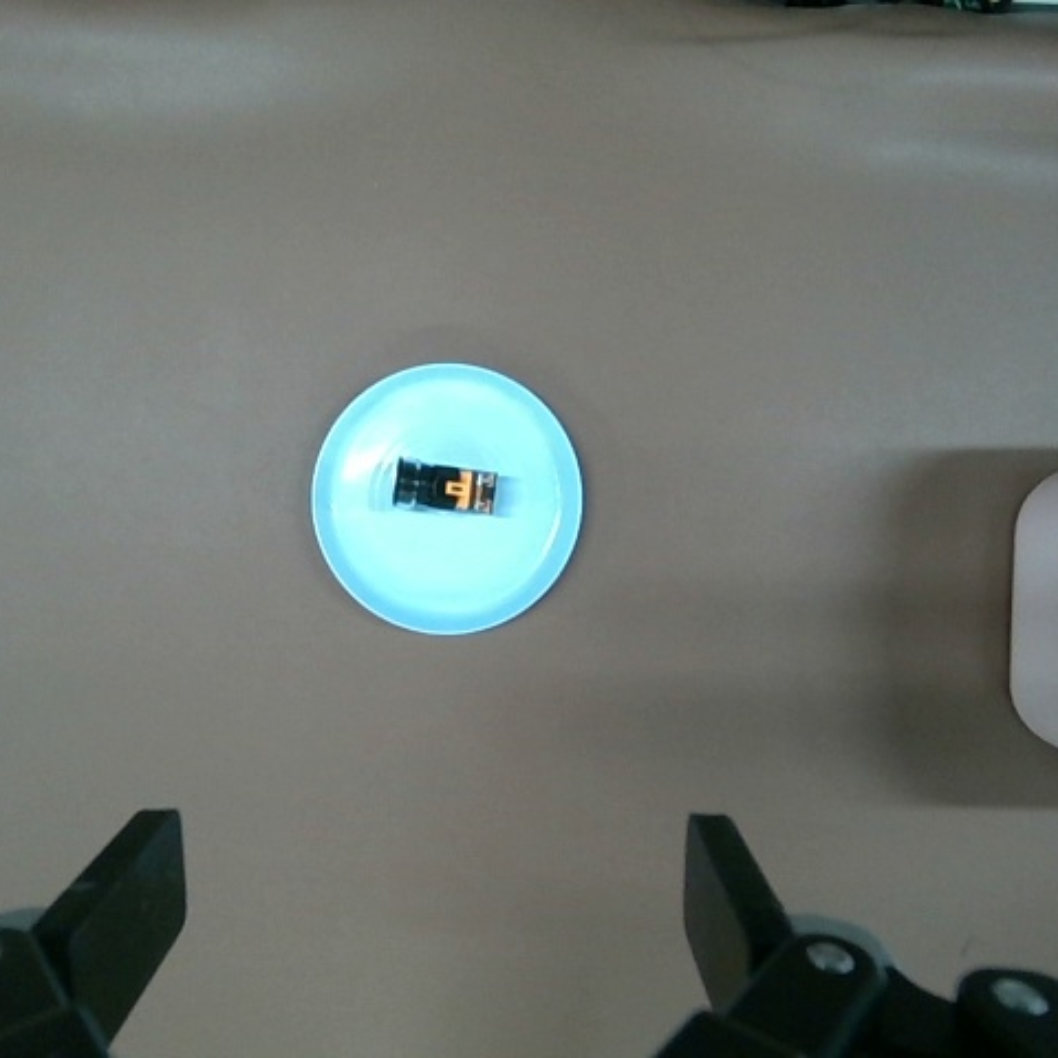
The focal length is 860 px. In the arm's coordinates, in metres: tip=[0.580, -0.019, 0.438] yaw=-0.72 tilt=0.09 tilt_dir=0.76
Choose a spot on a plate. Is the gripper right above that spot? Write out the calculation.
Plate: pixel (437, 589)
Where the gripper would land: (469, 629)
Offset right in the picture ≈ -0.023 m
Offset up in the picture ≈ 0.028 m
Picture right, in the arm's axes = (cos(yaw), sin(yaw)) = (cos(-0.72), sin(-0.72)) = (0.752, -0.659)
Picture up, in the arm's axes = (-sin(yaw), cos(yaw)) = (0.659, 0.752)
Move = offset right * picture right + offset up * picture up = -0.023 * (0.752, -0.659) + 0.028 * (0.659, 0.752) = (0.001, 0.036) m
Goal = tip + move = (0.580, -0.019) + (0.001, 0.036) = (0.581, 0.017) m
Length of the move = sqrt(0.001^2 + 0.036^2) = 0.036 m
Lined up (within 0.02 m)? 0.036 >= 0.02, so no
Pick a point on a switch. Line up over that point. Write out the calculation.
Switch: pixel (450, 488)
Where the gripper would land: (469, 629)
Offset right in the picture ≈ -0.011 m
Offset up in the picture ≈ 0.097 m
Picture right, in the arm's axes = (cos(yaw), sin(yaw)) = (cos(-0.72), sin(-0.72)) = (0.752, -0.659)
Picture up, in the arm's axes = (-sin(yaw), cos(yaw)) = (0.659, 0.752)
Move = offset right * picture right + offset up * picture up = -0.011 * (0.752, -0.659) + 0.097 * (0.659, 0.752) = (0.056, 0.080) m
Goal = tip + move = (0.580, -0.019) + (0.056, 0.080) = (0.636, 0.061) m
Length of the move = sqrt(0.056^2 + 0.080^2) = 0.098 m
Already lined up (within 0.02 m)? 0.098 >= 0.02, so no
